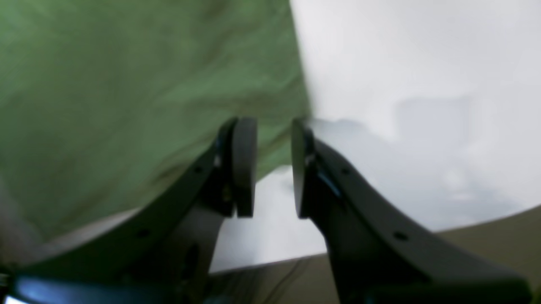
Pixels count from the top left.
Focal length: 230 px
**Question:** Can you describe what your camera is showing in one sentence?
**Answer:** My dark gripper fingers are in front of a blurry green piece of what looks like fabric lying on a white surface, with a brownish area along the bottom.

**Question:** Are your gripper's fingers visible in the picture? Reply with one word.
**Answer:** Yes

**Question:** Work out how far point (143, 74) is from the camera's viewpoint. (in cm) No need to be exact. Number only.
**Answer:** 23

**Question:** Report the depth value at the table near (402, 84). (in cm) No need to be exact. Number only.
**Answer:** 17

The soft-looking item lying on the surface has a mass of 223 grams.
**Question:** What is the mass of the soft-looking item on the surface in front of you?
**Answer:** Its mass is 223 grams.

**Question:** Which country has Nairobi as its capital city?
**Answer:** Nairobi is the capital of Kenya.

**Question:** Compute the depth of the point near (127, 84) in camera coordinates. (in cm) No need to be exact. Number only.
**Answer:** 24

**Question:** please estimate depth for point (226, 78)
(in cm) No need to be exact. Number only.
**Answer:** 20

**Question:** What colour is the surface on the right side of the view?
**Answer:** White

